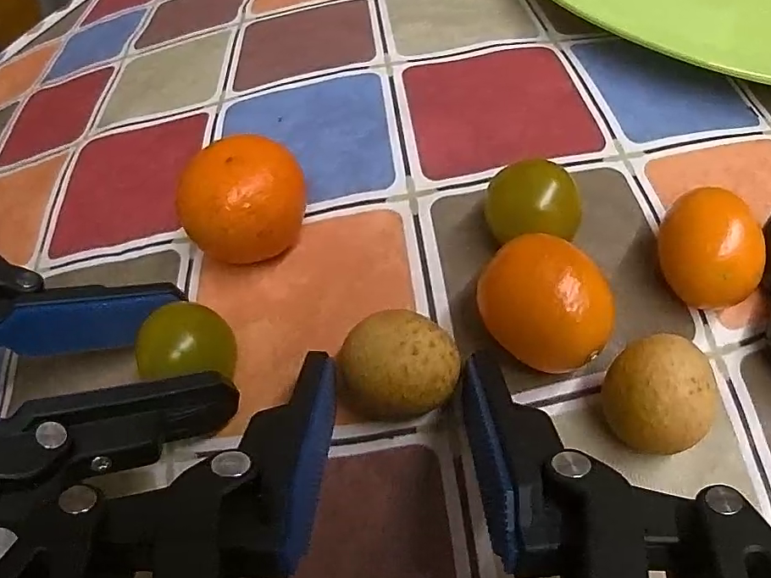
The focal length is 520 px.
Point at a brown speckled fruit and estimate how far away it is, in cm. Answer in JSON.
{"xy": [398, 364], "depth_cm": 11.3}
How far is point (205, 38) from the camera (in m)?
0.26
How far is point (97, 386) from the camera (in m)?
0.14
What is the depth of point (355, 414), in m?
0.13
